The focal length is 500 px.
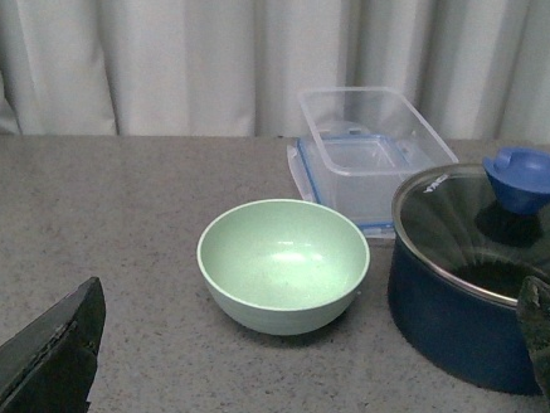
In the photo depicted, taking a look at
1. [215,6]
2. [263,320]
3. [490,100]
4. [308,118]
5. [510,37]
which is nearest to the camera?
[263,320]

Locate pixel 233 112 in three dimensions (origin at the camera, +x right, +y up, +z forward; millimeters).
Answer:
(-58, 131, 691)

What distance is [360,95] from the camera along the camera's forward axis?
68.2 centimetres

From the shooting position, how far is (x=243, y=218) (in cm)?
44.8

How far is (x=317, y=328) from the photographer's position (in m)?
0.381

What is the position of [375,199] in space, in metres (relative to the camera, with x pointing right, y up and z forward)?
(0.098, 0.007, 0.495)

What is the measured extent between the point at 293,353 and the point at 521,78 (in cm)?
53.7

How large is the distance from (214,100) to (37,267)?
32.2 cm

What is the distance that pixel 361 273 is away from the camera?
374 mm

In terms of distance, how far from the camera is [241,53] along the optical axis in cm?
64.4

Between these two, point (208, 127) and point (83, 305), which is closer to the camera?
point (83, 305)

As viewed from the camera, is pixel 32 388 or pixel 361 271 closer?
pixel 32 388

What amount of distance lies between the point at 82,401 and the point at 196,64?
59.1 centimetres

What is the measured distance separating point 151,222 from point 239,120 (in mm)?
232

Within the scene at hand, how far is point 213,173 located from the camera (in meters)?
0.621

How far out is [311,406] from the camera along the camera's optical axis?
355mm

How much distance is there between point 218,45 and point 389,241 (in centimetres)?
32.7

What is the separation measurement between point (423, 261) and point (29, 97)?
582 millimetres

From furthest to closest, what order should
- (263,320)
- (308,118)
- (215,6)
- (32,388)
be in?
(215,6)
(308,118)
(263,320)
(32,388)

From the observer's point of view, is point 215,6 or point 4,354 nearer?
point 4,354

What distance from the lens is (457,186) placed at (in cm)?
40.5

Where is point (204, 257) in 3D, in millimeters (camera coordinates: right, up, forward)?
(-56, -40, 401)

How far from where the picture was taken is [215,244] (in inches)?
16.60
